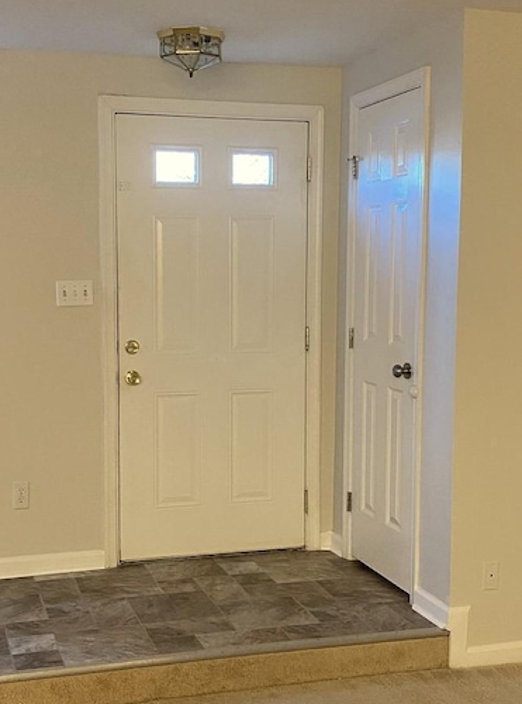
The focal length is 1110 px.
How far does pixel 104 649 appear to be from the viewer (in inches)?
148

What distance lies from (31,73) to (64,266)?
77 cm

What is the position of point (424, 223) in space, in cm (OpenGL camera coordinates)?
(61, 48, -418)

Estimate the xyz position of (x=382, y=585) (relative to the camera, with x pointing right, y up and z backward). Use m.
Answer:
(0.50, -0.96, -4.51)

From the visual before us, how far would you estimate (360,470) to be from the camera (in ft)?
15.8

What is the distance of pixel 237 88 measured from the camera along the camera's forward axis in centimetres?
489

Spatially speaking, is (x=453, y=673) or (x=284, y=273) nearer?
(x=453, y=673)

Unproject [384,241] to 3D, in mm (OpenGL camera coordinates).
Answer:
(504, 446, -4559)

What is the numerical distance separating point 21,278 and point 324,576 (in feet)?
5.81

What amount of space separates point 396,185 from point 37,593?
2168 mm

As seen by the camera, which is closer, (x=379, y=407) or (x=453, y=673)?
(x=453, y=673)

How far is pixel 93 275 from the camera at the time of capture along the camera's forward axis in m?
4.72

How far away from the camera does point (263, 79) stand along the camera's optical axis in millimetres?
4931

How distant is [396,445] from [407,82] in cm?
140

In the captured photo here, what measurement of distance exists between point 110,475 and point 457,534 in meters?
1.60

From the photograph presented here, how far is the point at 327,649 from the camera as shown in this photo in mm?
3824

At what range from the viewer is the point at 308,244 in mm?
5049

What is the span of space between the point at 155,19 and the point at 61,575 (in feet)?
7.43

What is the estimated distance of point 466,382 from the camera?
396 centimetres

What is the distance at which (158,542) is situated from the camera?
490cm
